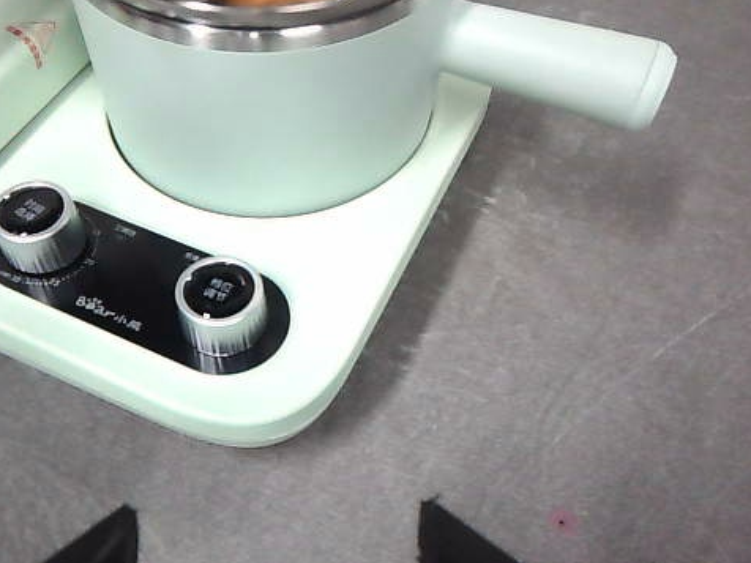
Query: Am I, at my fingertips, closer than 0.3 m to the pot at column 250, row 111? Return a boolean.
Result: True
Query: Check whether the lid at column 175, row 11 sits less than 0.1 m away from the jaw tips. Return a boolean.
Result: False
